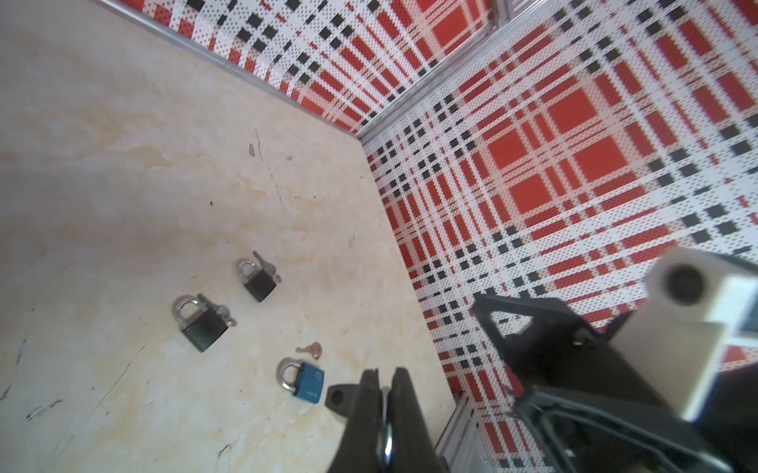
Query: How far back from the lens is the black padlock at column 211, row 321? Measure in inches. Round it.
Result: 11 inches
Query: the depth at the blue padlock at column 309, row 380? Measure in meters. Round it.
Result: 0.34 meters
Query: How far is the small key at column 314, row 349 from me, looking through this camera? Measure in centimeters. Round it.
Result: 38 centimeters
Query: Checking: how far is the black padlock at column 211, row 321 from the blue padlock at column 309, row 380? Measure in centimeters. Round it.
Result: 14 centimeters
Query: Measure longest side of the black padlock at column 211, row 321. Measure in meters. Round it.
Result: 0.05 meters
